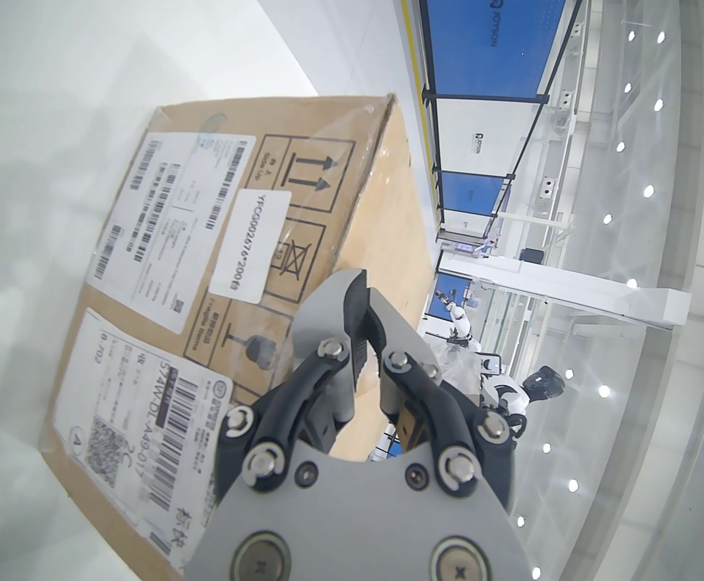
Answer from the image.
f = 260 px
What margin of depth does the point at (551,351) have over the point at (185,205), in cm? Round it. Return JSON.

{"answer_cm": 426}

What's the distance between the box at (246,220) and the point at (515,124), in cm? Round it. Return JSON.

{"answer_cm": 335}

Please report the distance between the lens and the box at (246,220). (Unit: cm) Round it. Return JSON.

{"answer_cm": 12}

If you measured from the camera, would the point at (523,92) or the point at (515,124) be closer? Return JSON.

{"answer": "point at (523,92)"}

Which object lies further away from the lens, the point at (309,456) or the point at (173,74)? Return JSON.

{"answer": "point at (173,74)"}

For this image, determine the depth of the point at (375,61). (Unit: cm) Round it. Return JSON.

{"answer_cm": 158}

